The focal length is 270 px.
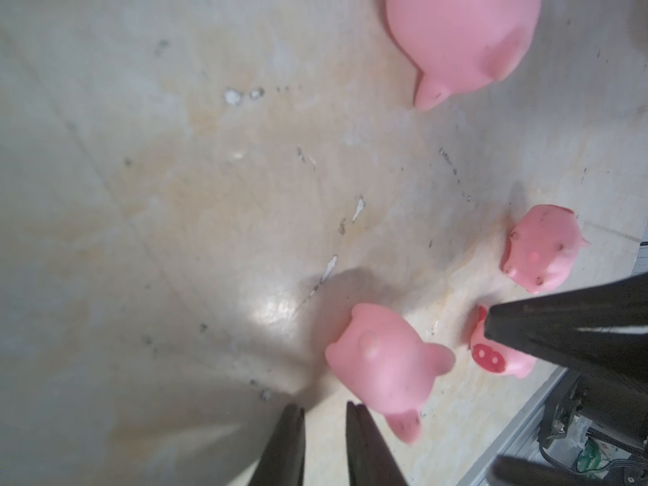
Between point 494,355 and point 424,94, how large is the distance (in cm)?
12.4

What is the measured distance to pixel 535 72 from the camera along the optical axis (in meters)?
0.143

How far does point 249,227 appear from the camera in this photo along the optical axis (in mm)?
70

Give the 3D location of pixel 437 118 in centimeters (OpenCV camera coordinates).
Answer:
(4.3, -4.3, 10.6)

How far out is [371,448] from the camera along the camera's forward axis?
2.67 inches

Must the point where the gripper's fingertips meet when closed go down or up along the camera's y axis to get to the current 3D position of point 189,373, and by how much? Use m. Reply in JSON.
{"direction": "up", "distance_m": 0.023}

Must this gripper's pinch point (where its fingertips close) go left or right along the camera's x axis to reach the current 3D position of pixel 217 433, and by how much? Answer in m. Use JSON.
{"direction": "left", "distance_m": 0.028}

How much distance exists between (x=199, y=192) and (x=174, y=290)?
2.2 cm

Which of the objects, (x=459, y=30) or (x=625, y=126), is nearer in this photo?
(x=459, y=30)

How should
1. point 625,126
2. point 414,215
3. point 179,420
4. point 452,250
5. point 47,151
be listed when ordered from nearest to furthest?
point 47,151, point 179,420, point 414,215, point 452,250, point 625,126

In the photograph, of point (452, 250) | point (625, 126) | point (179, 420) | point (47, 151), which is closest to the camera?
point (47, 151)

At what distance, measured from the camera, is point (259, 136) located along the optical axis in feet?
0.222

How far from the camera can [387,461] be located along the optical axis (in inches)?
2.51

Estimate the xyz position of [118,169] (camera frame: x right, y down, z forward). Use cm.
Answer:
(-4.0, -1.3, 5.2)

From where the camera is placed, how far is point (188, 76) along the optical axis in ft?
0.186

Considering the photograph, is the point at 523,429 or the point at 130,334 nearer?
the point at 130,334

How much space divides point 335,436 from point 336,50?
125 mm

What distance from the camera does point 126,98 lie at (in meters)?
0.051

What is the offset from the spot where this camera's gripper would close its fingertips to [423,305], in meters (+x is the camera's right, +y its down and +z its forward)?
(0.048, -0.027, 0.032)

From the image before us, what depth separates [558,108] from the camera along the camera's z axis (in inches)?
6.62

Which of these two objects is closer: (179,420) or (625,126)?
(179,420)

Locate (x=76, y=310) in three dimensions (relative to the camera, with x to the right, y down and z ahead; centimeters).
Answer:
(-4.9, 1.3, 5.2)

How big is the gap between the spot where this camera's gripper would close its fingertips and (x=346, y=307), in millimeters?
35

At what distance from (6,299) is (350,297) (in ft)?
0.274

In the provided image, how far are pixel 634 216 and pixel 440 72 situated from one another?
50.0 centimetres

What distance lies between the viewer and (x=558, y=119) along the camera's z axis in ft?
0.565
